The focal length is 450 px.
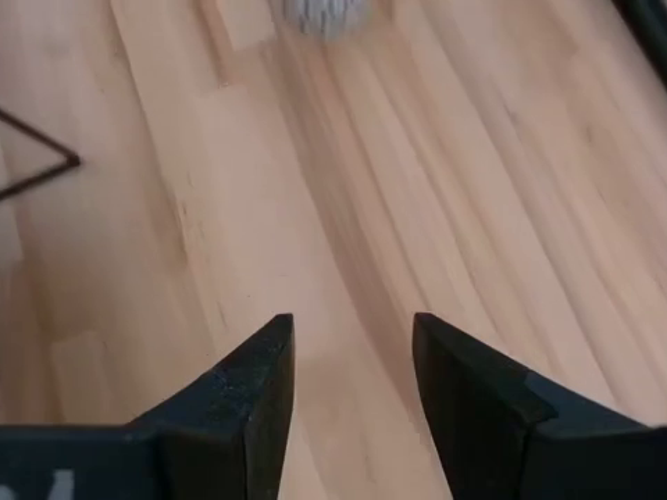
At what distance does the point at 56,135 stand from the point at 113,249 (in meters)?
0.126

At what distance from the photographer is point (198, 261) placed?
0.362 meters

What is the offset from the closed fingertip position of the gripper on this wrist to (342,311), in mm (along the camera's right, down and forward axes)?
(0, 27, 234)

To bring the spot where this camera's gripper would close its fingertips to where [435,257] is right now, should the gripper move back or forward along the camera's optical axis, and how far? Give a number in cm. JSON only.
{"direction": "forward", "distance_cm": 23.5}

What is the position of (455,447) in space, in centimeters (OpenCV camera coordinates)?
(2.2, 3.6, 8.3)

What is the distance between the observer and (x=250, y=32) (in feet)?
1.311

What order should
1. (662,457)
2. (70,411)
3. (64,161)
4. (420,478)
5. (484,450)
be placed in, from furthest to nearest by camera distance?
(64,161) → (70,411) → (420,478) → (484,450) → (662,457)

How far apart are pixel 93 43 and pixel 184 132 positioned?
136 mm

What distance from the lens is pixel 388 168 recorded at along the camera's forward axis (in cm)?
36.2

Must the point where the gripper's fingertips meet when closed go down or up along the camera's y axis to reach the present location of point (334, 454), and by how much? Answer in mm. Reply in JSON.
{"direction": "down", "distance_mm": 127}

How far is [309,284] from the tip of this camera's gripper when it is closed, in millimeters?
242

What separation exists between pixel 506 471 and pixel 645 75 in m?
0.395

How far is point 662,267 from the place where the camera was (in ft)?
1.072

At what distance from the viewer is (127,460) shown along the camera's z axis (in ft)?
0.115

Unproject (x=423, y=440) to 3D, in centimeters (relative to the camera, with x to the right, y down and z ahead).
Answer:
(6.3, 13.5, 32.0)

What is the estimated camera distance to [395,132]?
0.367 m

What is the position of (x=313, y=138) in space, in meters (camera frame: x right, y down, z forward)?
(-0.017, -0.092, 0.373)

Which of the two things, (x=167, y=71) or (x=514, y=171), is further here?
(x=167, y=71)

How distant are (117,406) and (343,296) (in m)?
0.196

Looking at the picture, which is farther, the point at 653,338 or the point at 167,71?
the point at 167,71

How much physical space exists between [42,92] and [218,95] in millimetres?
173

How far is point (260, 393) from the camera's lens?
0.067 m

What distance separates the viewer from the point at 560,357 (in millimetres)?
322

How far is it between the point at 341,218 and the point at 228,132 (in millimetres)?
123

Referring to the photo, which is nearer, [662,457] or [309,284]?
[662,457]

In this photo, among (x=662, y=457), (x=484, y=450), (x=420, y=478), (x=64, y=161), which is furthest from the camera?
(x=64, y=161)

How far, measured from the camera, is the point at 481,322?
0.332 m
